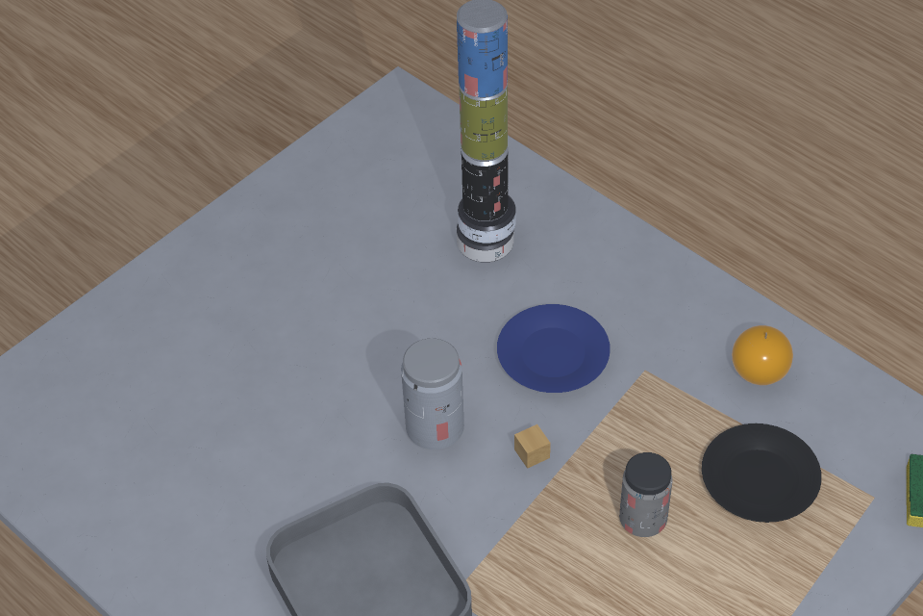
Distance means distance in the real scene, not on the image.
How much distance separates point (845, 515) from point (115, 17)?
2.306m

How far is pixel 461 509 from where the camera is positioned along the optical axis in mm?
2208

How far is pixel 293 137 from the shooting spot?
3.594m

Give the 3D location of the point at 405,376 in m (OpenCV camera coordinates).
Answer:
(-0.073, 0.089, 2.180)

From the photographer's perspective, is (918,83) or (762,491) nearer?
(762,491)

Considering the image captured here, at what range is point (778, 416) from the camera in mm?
2292

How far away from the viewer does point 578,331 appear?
238.6 centimetres

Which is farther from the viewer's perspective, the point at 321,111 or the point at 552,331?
the point at 321,111

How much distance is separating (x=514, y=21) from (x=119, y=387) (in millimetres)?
1756

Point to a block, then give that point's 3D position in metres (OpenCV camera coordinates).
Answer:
(532, 446), at (0.093, 0.183, 2.227)

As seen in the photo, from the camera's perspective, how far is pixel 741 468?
7.330 feet

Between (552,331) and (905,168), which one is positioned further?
(905,168)

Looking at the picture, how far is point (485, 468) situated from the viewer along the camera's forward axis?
2249 mm

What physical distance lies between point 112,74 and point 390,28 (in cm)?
63.1

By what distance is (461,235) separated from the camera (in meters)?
2.471

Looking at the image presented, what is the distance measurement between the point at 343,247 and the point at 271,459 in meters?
0.388

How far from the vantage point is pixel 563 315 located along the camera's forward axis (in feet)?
7.872

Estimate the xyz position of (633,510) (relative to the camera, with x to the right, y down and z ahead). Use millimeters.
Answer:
(217, 256, 2130)
